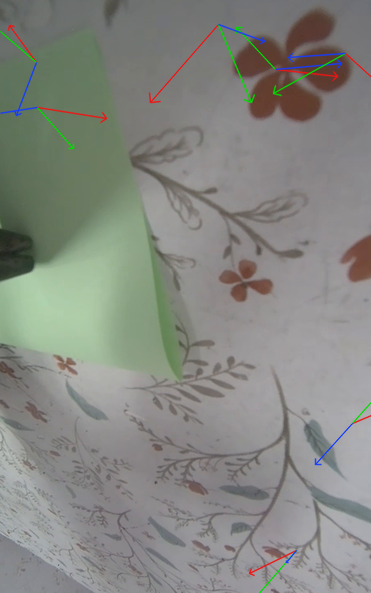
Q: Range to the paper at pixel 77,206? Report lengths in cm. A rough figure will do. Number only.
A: 7
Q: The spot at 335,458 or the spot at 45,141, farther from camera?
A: spot at 335,458
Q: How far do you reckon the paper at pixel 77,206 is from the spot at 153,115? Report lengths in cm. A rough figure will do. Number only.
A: 3
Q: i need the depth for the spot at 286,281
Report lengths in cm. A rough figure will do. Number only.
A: 7
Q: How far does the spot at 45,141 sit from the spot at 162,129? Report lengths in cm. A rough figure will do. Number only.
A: 3
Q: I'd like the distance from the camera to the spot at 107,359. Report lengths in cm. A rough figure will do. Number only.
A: 11
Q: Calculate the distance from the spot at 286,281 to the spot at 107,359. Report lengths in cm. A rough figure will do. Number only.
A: 7
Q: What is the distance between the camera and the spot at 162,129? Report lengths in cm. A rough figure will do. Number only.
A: 6
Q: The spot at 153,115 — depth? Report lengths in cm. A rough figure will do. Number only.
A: 6
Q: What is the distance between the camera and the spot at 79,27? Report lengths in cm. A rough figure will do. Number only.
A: 5
